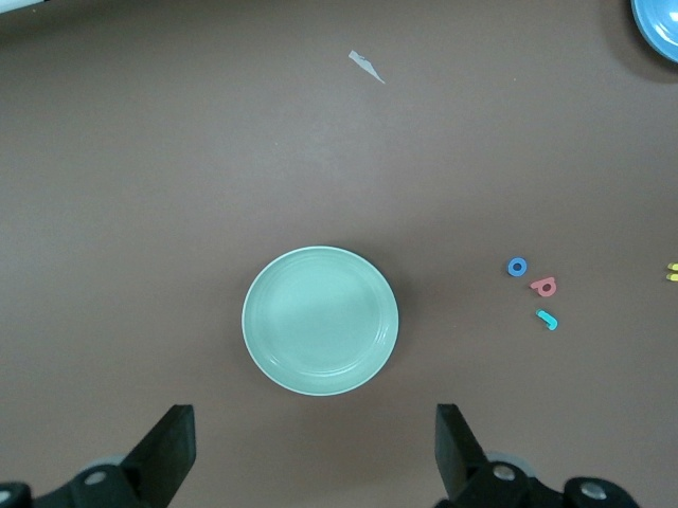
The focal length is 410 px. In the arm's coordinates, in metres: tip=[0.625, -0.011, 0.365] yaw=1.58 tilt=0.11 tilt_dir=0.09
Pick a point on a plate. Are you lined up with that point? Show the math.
Plate: pixel (319, 309)
Spot straight below the gripper: (331, 253)
Gap right in the picture ~ -0.019 m
Gap up in the picture ~ -0.076 m
Picture right, in the arm's axes = (cos(yaw), sin(yaw)) = (cos(1.58), sin(1.58)) = (-0.009, 1.000)
Picture up, in the arm's axes = (-sin(yaw), cos(yaw)) = (-1.000, -0.009)
Move = gap right * picture right + gap up * picture up = -0.019 * (-0.009, 1.000) + (-0.076) * (-1.000, -0.009) = (0.076, -0.018) m
Goal = tip + move = (0.625, -0.011) + (0.076, -0.018) = (0.701, -0.029) m
Distance to move = sqrt(0.076**2 + (-0.018)**2) = 0.078 m
Lined up (within 0.02 m)? 0.078 >= 0.02, so no
